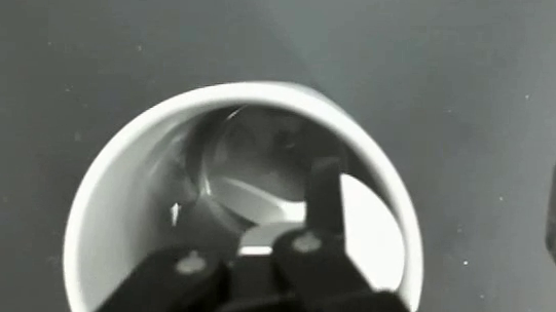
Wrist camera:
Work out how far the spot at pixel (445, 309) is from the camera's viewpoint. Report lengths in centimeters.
31 centimeters.
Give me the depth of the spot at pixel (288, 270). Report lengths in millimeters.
119 millimeters.
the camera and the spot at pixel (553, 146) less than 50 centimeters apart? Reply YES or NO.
YES.
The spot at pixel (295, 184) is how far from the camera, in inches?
12 inches.
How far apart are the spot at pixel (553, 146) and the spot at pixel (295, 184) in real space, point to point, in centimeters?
10 centimeters.
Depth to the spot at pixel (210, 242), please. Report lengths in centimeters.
31 centimeters.
